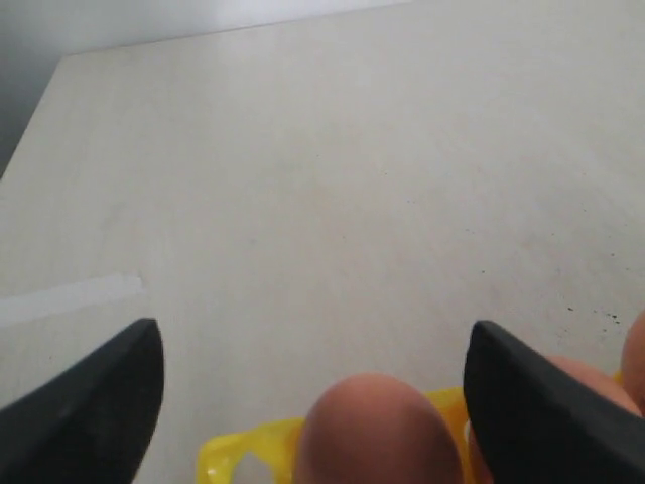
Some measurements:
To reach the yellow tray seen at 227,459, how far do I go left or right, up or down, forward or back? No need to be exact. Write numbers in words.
Left three centimetres, down five centimetres, forward two centimetres

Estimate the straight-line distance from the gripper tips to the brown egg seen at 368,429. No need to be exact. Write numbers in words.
Two centimetres

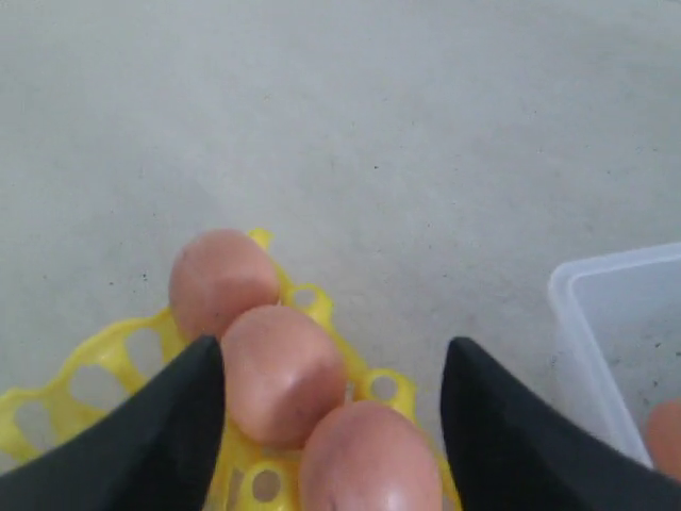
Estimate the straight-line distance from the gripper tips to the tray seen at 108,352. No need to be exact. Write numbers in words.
Fourteen centimetres

